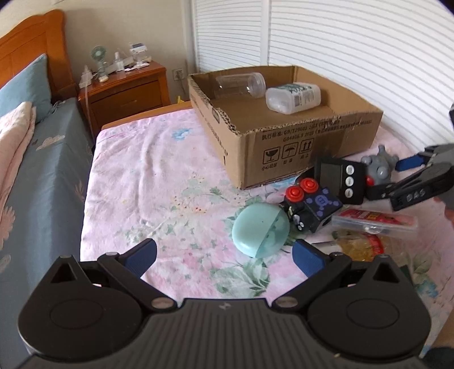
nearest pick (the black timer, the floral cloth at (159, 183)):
the black timer
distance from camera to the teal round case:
7.2 inches
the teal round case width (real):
2.0 inches
